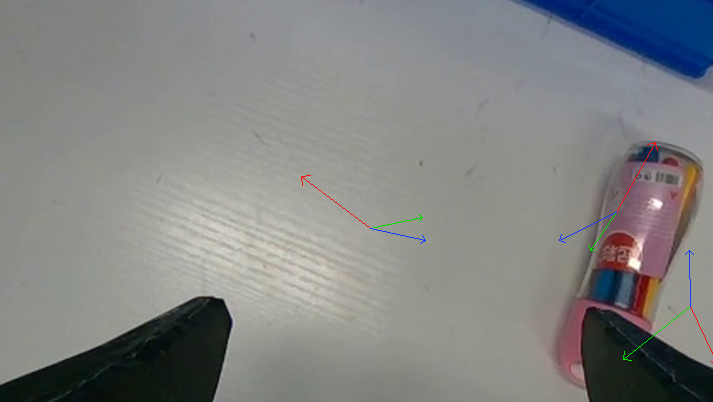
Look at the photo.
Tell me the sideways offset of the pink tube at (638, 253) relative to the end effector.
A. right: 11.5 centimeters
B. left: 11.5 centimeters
A.

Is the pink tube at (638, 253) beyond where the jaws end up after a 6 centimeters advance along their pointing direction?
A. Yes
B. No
A.

